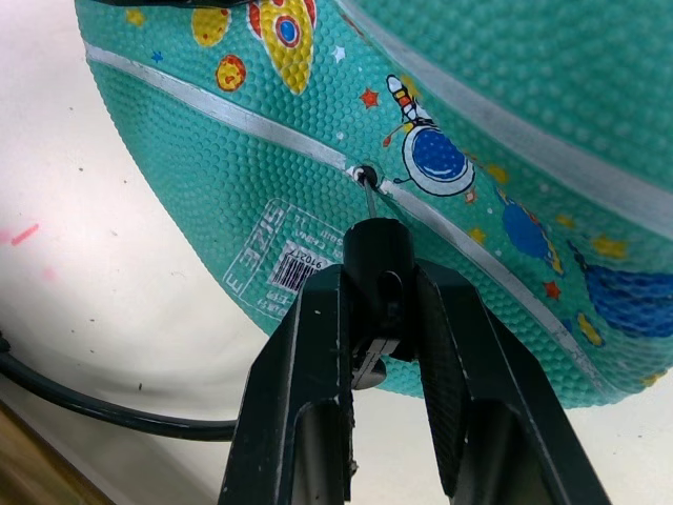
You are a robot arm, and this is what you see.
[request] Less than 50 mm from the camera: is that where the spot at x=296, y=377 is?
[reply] No.
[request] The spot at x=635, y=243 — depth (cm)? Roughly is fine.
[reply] 6 cm from the camera.
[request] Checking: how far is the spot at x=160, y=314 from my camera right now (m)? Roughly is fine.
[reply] It's 0.19 m away.
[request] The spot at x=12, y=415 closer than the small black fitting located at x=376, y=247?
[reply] No.
